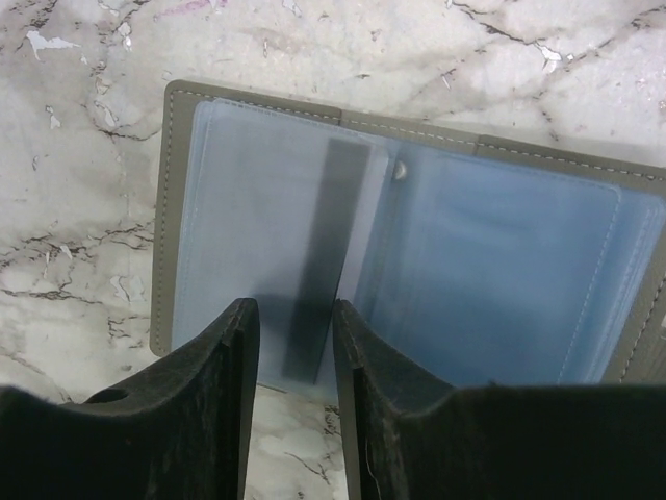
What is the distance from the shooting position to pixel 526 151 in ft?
0.447

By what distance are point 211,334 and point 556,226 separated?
97 millimetres

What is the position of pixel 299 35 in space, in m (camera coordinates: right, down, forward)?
(-0.011, -0.067, 0.140)

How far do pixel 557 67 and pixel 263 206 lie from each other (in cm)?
9.6

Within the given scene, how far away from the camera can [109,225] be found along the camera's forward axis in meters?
0.168

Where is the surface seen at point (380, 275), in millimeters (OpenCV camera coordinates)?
(15, 8, 147)

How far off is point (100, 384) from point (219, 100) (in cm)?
13.1

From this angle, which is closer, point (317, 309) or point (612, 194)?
point (612, 194)

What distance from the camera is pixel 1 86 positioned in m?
0.160

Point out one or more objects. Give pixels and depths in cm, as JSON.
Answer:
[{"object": "card holder", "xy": [491, 261], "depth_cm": 13.4}]

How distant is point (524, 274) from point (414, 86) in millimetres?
65

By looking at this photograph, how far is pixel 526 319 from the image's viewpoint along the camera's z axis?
0.442 feet

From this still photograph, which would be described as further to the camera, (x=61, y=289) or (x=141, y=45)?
(x=61, y=289)

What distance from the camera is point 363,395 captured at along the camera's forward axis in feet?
0.240

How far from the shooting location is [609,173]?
5.28 inches

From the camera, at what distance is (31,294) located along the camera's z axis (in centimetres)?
18.2

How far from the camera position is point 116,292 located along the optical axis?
0.573ft
